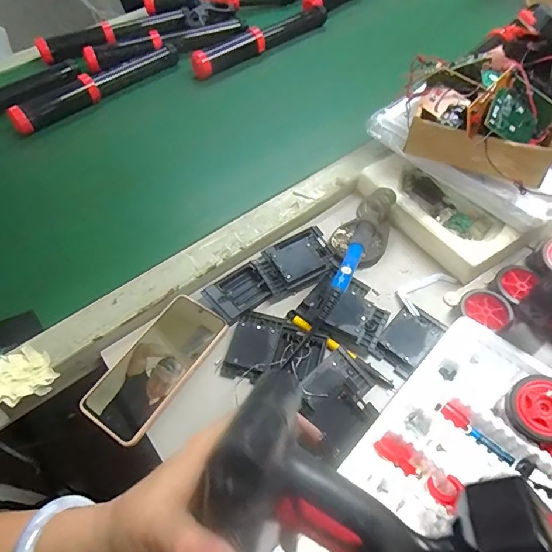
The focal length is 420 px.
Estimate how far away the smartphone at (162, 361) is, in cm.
45.4
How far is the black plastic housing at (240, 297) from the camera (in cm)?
50.1
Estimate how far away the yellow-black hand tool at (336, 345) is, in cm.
45.9
